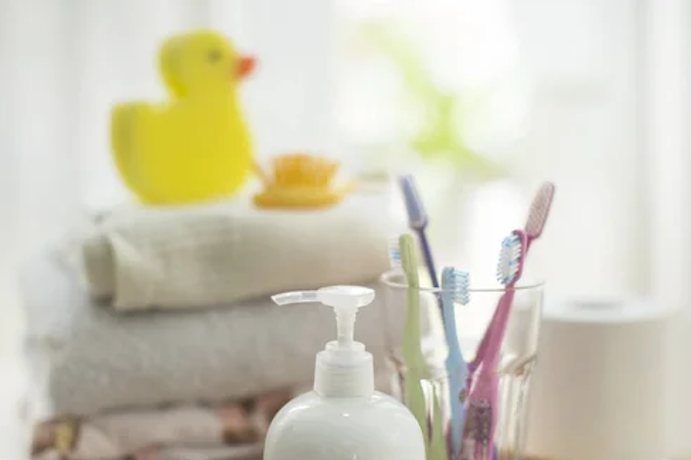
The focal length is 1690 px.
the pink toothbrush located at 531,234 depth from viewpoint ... 911 millimetres
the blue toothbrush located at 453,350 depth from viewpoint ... 926 millimetres
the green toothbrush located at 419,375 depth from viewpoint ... 948 millimetres
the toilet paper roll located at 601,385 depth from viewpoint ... 1059 millimetres
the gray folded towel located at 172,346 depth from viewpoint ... 1033 millimetres
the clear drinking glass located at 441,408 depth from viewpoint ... 939 millimetres
